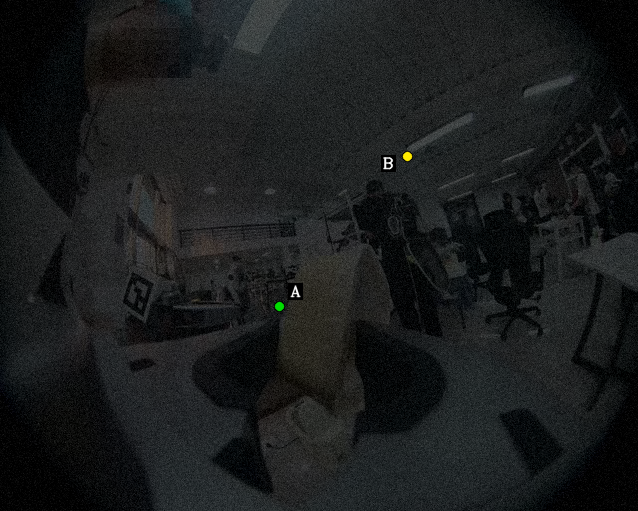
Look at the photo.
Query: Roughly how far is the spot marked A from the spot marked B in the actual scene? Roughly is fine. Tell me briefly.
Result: Somewhere around 4.4 m.
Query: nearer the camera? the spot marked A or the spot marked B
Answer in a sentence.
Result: The closer one is the spot marked B.
